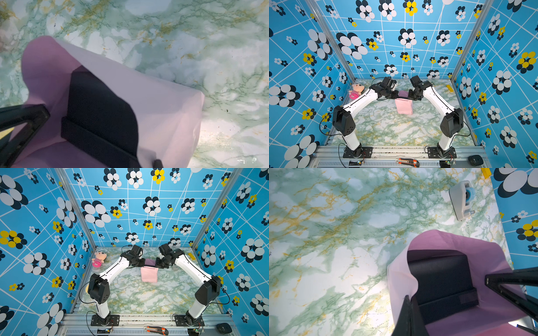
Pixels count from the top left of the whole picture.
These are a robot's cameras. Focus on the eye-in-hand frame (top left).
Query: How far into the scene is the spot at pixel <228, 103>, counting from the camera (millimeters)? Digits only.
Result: 226
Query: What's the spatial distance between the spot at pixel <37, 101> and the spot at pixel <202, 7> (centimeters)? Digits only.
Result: 24.8
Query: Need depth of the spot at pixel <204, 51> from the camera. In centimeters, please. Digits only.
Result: 23.0
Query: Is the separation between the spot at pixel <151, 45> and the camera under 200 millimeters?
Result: nope
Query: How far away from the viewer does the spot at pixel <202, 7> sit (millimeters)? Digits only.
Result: 222
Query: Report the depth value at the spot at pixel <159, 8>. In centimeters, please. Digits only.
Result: 24.9
